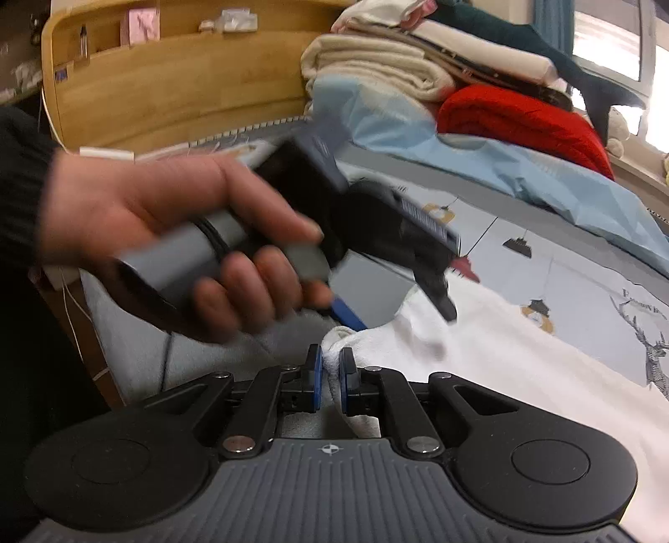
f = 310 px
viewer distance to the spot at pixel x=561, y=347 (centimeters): 29
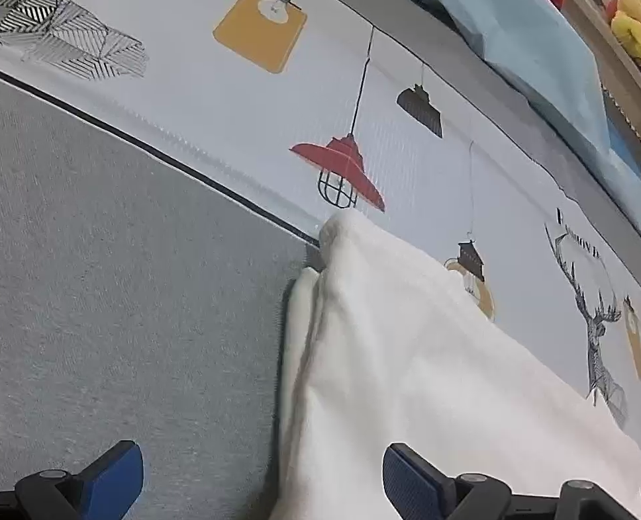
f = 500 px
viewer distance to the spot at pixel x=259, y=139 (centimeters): 31
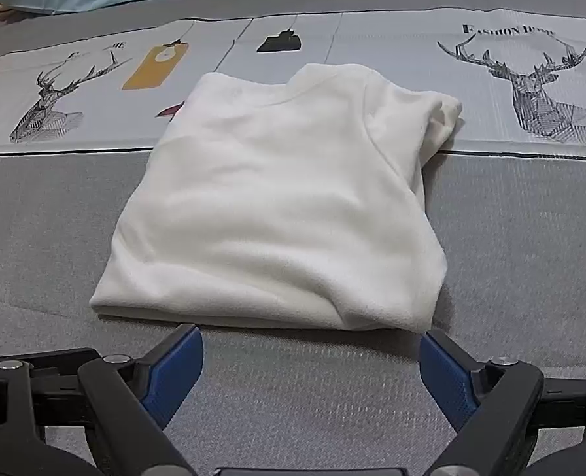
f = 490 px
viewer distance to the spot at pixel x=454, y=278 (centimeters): 32
